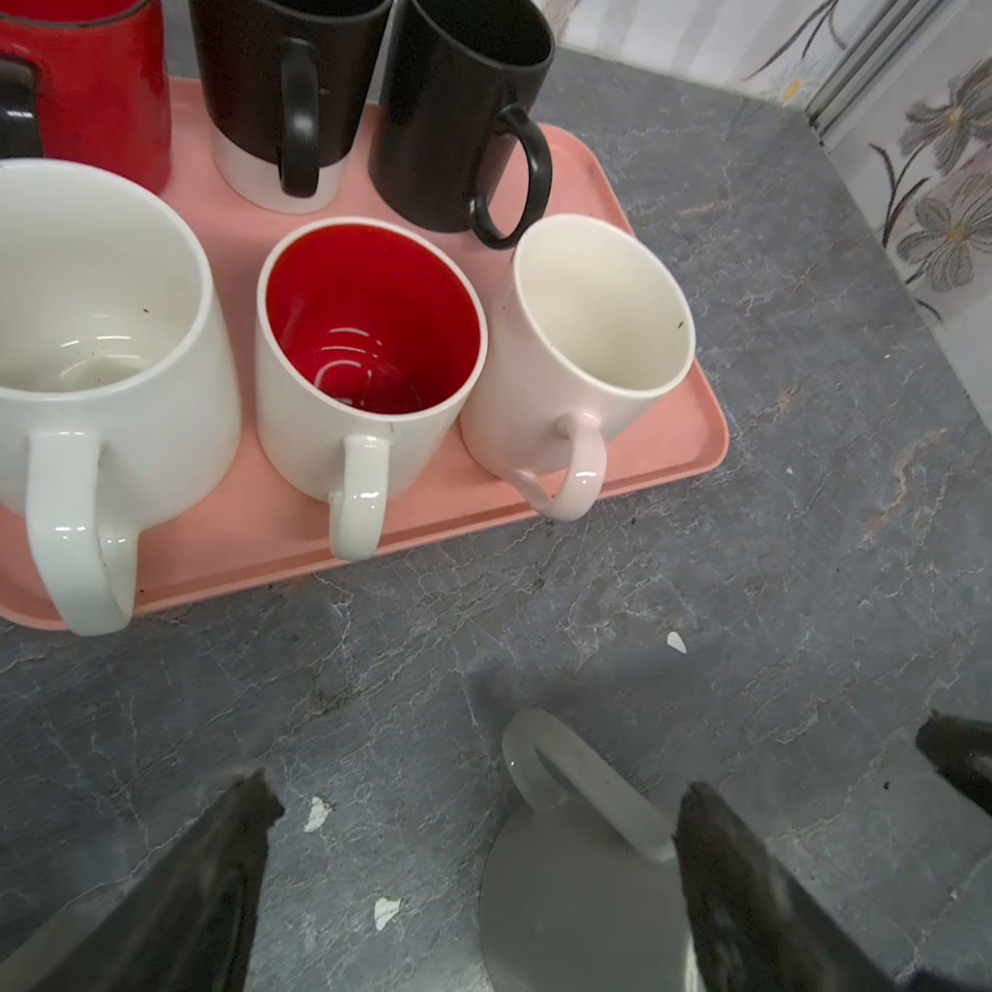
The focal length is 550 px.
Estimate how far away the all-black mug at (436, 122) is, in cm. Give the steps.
Real size ≈ 8.6 cm
Endpoints: (380, 121), (536, 124)
Size in pixels = sqrt((536 - 380)^2 + (124 - 121)^2) = 156 px
Depth = focal length * real size / size in pixels = 550 * 8.6 / 156 = 30.3 cm
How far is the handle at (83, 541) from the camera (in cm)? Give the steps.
Real size ≈ 6.1 cm
Endpoints: (45, 433), (115, 630)
Size in pixels = sqrt((115 - 45)^2 + (630 - 433)^2) = 209 px
Depth = focal length * real size / size in pixels = 550 * 6.1 / 209 = 16.1 cm
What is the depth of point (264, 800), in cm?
9.2
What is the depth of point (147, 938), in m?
0.060
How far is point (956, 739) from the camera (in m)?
0.185
